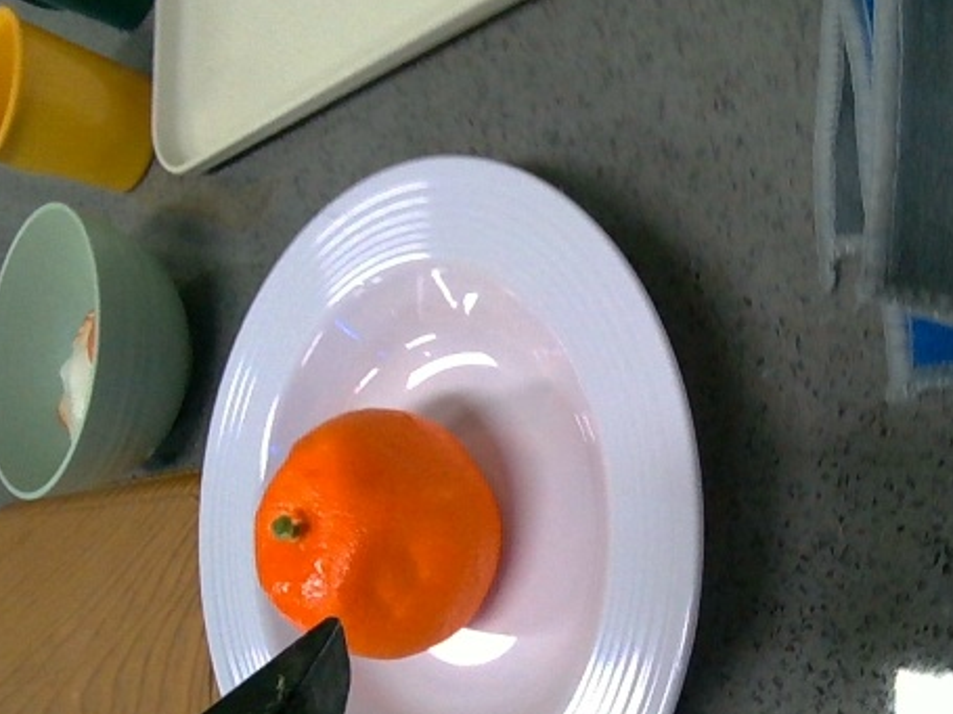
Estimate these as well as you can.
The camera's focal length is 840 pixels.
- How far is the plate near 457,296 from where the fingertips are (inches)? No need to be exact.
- About 7 inches.
